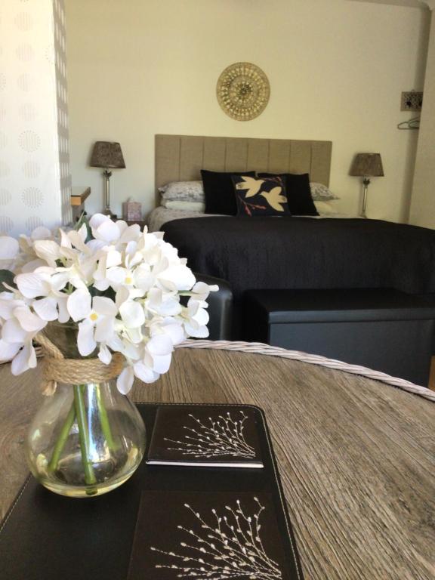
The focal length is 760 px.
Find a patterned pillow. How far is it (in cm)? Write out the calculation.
Pixel: (260, 195)
Edge pixels: (234, 189), (286, 202)
Size in pixels = sqrt((286 - 234)^2 + (202 - 189)^2) = 54 px
Physical size: about 34.7 cm
Depth = focal length * physical size / size in pixels = 760 * 34.7 / 54 = 488.4 cm
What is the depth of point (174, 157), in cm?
543.9
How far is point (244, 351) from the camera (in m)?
1.649
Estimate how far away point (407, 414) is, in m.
1.396
